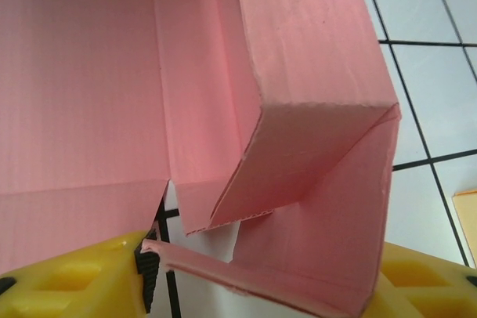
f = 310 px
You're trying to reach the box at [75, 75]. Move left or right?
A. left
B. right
A
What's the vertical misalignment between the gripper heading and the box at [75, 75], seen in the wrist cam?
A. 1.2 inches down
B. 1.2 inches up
B
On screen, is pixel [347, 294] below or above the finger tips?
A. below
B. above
A
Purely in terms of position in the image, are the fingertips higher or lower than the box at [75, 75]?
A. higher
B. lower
B
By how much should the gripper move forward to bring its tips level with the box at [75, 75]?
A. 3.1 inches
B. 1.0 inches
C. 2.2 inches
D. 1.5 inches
A
